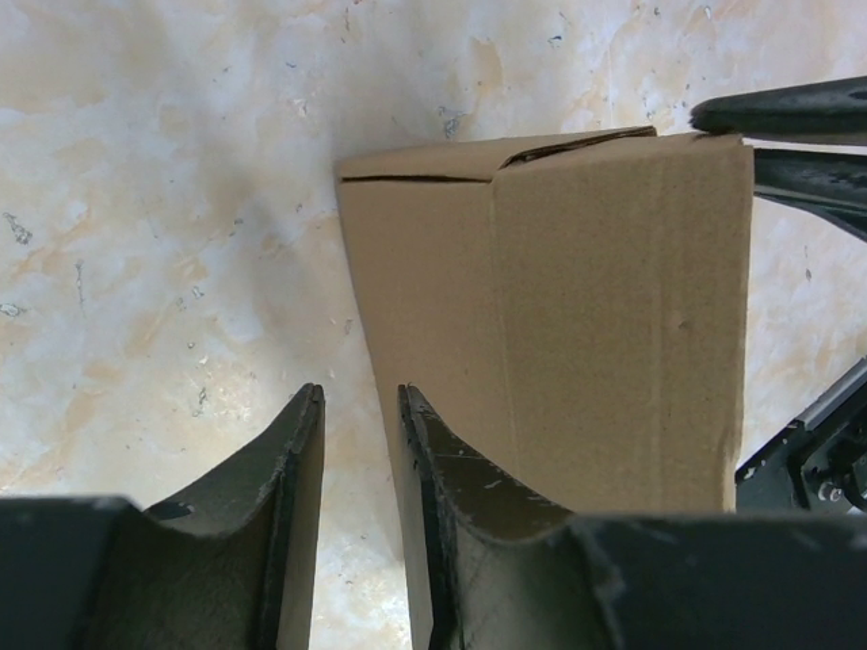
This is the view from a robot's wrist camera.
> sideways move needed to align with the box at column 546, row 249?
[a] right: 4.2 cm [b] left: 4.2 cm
a
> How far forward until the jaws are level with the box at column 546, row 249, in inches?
0.6 in
